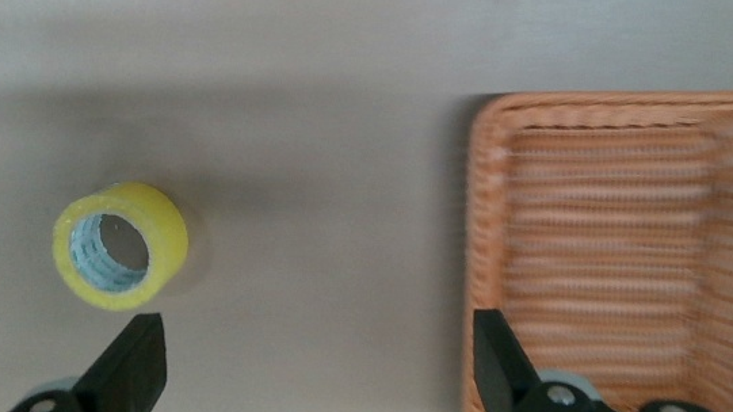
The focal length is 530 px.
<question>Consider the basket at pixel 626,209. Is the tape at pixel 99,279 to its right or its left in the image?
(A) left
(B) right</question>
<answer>A</answer>
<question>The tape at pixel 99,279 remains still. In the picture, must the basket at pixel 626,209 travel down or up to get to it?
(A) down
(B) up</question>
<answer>A</answer>
